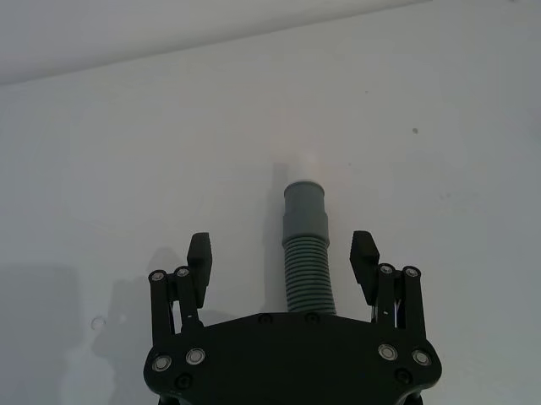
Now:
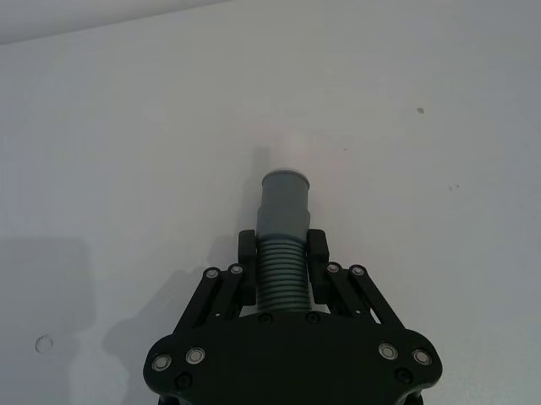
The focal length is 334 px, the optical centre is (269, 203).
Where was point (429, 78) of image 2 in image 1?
[425, 99]
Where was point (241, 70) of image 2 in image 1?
[258, 97]
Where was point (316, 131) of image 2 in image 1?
[327, 149]
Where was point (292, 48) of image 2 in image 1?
[302, 77]
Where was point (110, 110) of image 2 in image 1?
[147, 135]
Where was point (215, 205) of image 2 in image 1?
[242, 215]
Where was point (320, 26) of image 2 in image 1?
[326, 57]
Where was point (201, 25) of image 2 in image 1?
[221, 59]
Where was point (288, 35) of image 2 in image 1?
[298, 65]
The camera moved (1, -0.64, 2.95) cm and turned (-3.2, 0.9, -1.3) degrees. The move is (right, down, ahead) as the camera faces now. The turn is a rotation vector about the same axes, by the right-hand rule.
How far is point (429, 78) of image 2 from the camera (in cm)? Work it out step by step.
Same point in image 1: (425, 99)
Lens distortion: small
With the camera's turn undone = (425, 99) rotated by (3.2, -0.9, 1.3) degrees = (424, 83)
Shift in x = 424 - 429 = -5 px, too small to triangulate
Depth by eye ≈ 26.9 cm
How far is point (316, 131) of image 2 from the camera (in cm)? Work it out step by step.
Same point in image 1: (327, 149)
Lens distortion: small
With the camera's turn undone = (327, 149) rotated by (3.2, -0.9, 1.3) degrees = (324, 131)
Shift in x = 324 - 316 = 8 px, too small to triangulate
Depth by eye ≈ 22.5 cm
